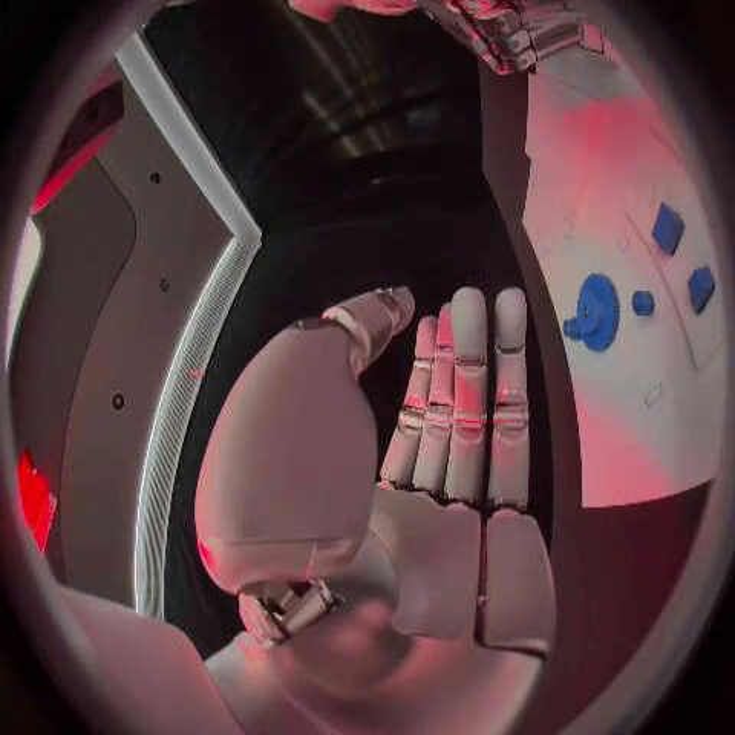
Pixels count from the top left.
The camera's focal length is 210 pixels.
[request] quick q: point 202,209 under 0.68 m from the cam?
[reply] no
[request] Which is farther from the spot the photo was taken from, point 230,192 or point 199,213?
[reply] point 230,192
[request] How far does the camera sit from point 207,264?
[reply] 1.30 m
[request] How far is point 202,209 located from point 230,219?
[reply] 0.29 m
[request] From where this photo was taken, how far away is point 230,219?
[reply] 1.45 m
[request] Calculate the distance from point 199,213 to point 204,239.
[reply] 0.25 m
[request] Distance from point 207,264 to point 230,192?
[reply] 0.70 m
